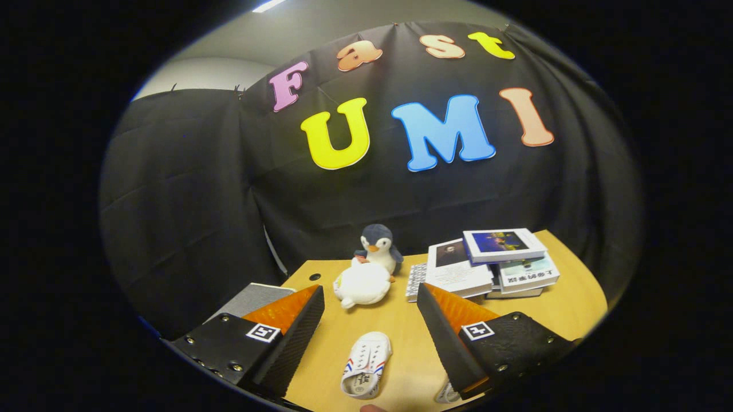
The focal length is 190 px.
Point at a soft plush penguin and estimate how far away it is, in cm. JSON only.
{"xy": [380, 253], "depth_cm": 59.5}
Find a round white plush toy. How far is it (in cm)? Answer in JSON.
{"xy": [362, 284], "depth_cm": 49.7}
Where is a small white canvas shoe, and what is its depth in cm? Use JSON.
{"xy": [370, 353], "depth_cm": 28.1}
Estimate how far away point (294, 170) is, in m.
0.863
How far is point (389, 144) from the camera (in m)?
0.670
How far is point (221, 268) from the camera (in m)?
0.768
